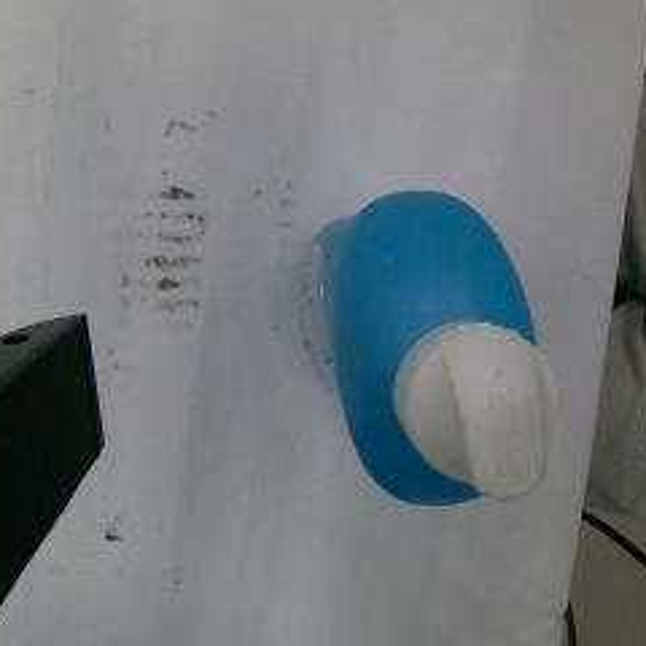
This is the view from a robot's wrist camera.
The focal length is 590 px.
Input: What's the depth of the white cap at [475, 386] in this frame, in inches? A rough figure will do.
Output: The white cap at [475, 386] sits 4 inches from the camera.
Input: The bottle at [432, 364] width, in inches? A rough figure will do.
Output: The real-world width of the bottle at [432, 364] is close to 2 inches.
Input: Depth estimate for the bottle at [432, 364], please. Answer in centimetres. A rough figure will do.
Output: The z-distance from the camera to the bottle at [432, 364] is 12 centimetres.
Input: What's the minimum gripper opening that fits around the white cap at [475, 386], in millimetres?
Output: The real width of the white cap at [475, 386] is roughly 33 millimetres.
